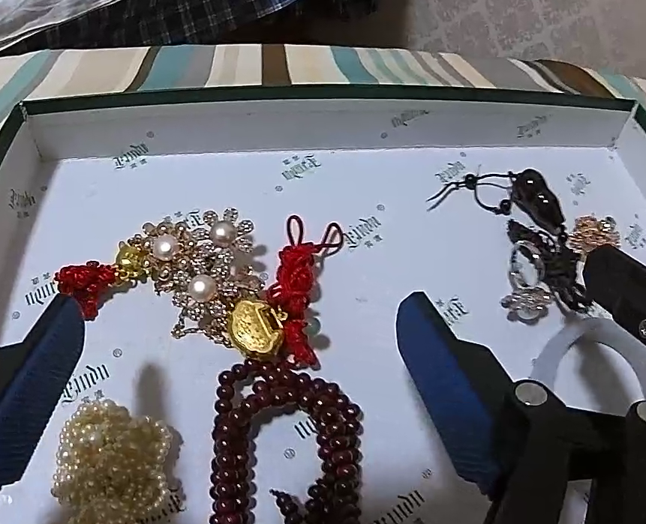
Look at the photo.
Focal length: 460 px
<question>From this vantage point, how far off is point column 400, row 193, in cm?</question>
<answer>The camera is 20.3cm from point column 400, row 193.</answer>
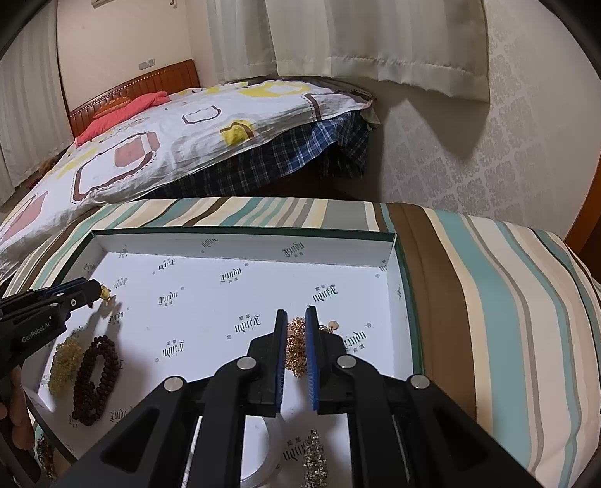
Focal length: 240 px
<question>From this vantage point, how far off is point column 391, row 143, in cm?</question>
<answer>The camera is 72.5cm from point column 391, row 143.</answer>
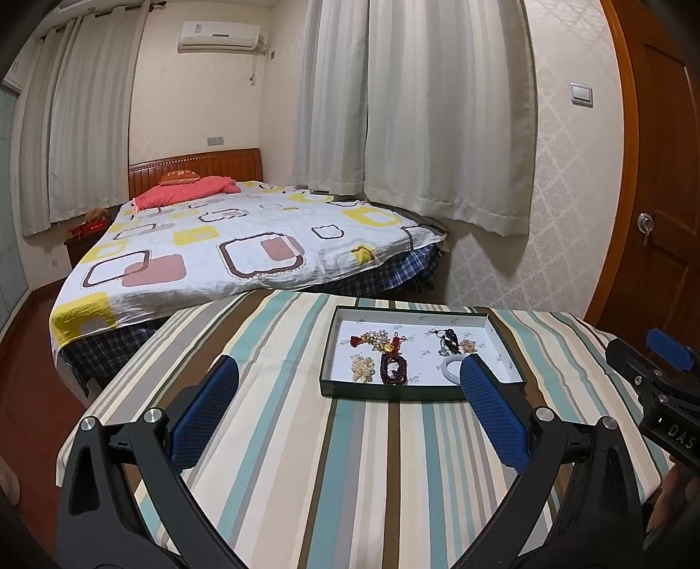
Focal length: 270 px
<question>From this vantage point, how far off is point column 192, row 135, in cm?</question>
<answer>The camera is 202.9cm from point column 192, row 135.</answer>
